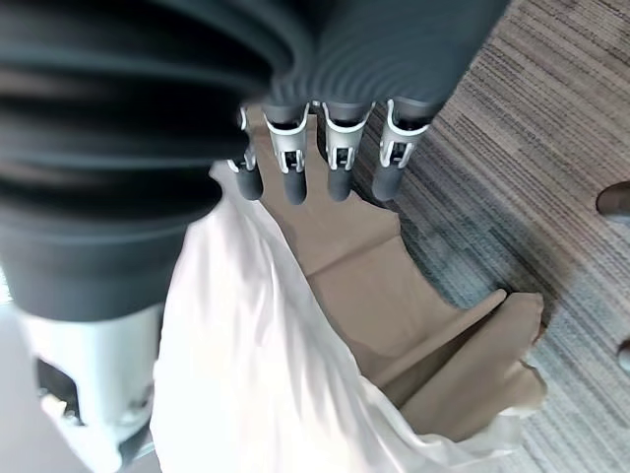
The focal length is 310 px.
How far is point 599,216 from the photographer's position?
0.49 m

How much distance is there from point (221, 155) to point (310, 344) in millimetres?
314

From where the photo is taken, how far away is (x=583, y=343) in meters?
0.54

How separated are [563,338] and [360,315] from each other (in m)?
0.41

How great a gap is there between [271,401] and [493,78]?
2.113 feet

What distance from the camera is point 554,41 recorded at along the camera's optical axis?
491mm

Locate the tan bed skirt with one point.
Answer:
(394,295)

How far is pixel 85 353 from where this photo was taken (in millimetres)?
78

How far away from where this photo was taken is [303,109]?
118 millimetres

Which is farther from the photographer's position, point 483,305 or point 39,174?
point 483,305

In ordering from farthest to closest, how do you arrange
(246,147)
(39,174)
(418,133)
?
(418,133) → (246,147) → (39,174)

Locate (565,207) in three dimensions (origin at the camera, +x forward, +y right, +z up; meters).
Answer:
(0.522, 0.447, 0.075)

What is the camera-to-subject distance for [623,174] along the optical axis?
46.5 cm

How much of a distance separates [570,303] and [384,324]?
0.36 m

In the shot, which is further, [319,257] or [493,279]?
[493,279]

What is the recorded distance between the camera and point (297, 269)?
1.359 ft

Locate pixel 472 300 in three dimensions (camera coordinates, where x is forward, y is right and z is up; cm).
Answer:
(65.5, 36.5, -10.1)

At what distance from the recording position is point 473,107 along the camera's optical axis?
58.6 cm
